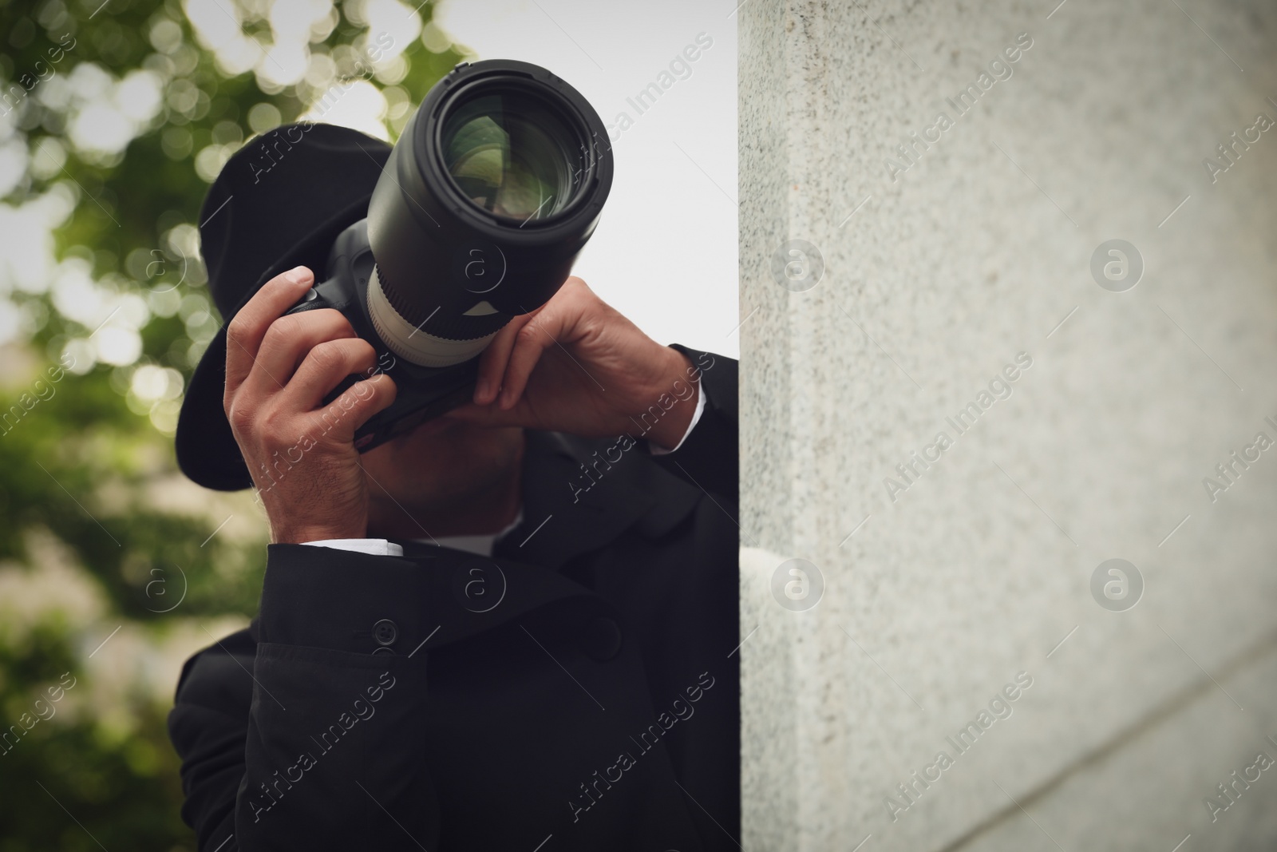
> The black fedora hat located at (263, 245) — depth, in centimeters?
54.0 cm.
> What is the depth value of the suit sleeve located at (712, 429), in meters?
0.546 m.
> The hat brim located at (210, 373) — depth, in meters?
0.508 m.
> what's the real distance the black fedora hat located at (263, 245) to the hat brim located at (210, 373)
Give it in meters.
0.087 m.
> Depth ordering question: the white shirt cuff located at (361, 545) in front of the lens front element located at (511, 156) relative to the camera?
No.
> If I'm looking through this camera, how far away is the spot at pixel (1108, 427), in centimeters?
32.7 cm.
